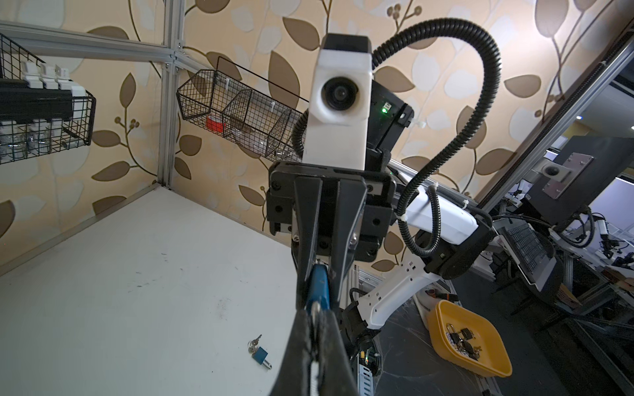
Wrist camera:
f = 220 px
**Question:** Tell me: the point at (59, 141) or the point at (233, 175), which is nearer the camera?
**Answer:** the point at (59, 141)

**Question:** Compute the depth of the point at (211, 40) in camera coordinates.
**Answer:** 63.3 centimeters

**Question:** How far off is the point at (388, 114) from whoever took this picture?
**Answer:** 22.0 centimeters

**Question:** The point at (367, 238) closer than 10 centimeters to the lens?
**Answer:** no

